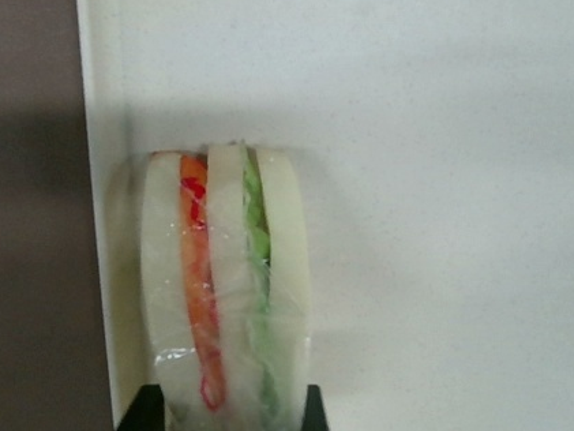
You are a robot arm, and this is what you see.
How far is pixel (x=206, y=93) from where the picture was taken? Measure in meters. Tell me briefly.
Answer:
Somewhere near 0.183 meters.
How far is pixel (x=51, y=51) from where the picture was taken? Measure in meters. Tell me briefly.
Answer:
Somewhere near 0.177 meters.
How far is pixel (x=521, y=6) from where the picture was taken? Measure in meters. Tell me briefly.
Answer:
Somewhere near 0.185 meters.
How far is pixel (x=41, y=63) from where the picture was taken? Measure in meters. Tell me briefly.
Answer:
Somewhere near 0.177 meters.
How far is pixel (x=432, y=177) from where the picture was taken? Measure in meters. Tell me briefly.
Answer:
Somewhere near 0.198 meters.
